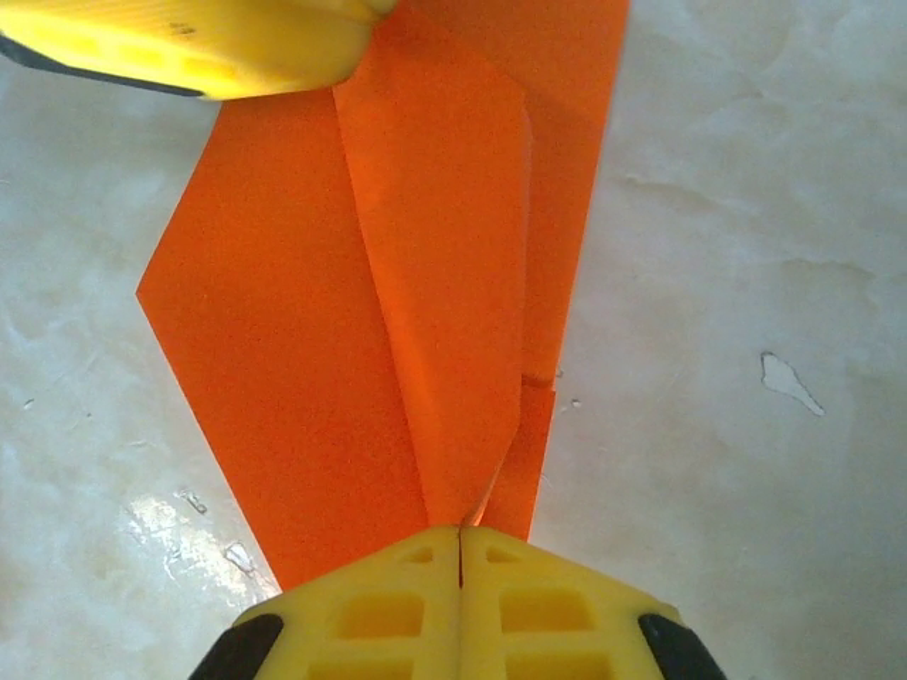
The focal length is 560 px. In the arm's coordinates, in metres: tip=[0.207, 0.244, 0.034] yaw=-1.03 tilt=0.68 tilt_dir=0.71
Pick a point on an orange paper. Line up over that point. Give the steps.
Orange paper: at (355, 291)
Going straight down, the gripper lands at: (472, 537)
Gap right in the picture: about -0.028 m
Gap up in the picture: about 0.055 m
Picture right, in the arm's axes = (cos(yaw), sin(yaw)) = (cos(-1.03), sin(-1.03)) = (0.515, -0.857)
Picture up, in the arm's axes = (-sin(yaw), cos(yaw)) = (0.857, 0.515)
Move = gap right * picture right + gap up * picture up = -0.028 * (0.515, -0.857) + 0.055 * (0.857, 0.515) = (0.033, 0.052) m
Target = tip + move = (0.207, 0.244) + (0.033, 0.052) = (0.240, 0.296) m
Length of the move = sqrt(0.033^2 + 0.052^2) = 0.062 m
Lined up before moving (within 0.02 m)? 0.062 >= 0.02, so no
